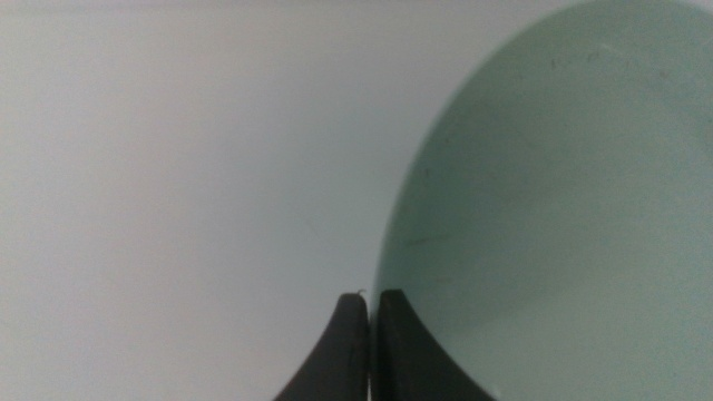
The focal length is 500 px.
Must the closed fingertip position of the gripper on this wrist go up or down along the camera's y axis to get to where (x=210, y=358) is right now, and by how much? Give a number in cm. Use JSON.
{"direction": "down", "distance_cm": 5.5}

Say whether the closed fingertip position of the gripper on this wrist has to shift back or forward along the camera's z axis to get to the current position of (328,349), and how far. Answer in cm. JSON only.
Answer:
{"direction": "back", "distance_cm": 3.0}

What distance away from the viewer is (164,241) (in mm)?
288

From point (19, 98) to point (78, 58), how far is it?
4.1 centimetres

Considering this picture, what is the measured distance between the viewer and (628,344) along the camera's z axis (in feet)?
0.543

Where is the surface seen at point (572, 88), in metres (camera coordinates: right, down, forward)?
(0.070, -0.036, 0.164)

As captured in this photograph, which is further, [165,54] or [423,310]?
[165,54]

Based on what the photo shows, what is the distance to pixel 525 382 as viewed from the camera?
0.156 metres

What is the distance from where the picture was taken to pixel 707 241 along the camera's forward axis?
174mm

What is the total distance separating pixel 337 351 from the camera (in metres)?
0.089

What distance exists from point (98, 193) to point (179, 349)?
101mm

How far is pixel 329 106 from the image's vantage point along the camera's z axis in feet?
1.095

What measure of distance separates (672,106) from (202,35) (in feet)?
0.887

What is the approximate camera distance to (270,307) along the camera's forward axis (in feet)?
0.949

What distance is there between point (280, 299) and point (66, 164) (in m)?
0.146

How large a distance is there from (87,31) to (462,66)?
25.0cm

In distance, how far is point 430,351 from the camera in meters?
0.088

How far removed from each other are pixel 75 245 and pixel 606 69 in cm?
27.3

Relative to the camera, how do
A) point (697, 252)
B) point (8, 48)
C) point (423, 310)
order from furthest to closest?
point (8, 48) > point (697, 252) > point (423, 310)

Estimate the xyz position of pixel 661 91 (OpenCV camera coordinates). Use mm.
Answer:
(103, -37, 172)

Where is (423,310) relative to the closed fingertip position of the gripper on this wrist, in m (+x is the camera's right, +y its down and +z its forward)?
(0.016, 0.001, 0.029)

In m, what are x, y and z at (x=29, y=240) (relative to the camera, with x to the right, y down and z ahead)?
(-0.180, 0.022, 0.279)

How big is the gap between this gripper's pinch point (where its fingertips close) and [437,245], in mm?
41

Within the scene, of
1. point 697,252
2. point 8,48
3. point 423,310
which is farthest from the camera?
point 8,48

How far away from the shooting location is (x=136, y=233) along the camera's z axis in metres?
0.288

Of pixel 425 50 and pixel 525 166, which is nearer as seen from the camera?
pixel 525 166

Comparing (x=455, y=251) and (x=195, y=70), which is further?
(x=195, y=70)
